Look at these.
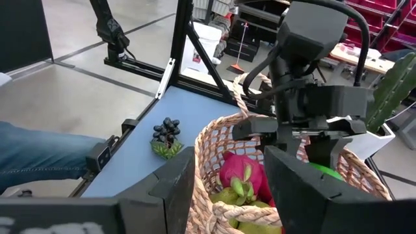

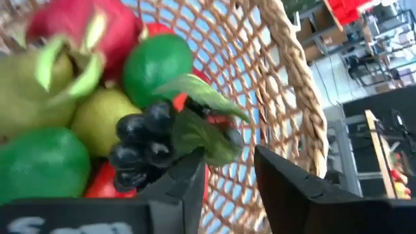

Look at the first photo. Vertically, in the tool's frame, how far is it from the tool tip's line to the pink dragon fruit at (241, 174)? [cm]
You need 18.0 cm down.

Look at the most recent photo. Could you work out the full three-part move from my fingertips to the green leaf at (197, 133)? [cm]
Shift 1.6 cm to the left, 1.0 cm up and 0.3 cm forward.

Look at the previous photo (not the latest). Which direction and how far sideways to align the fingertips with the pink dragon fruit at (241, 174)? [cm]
Estimate: 5.0 cm to the right.

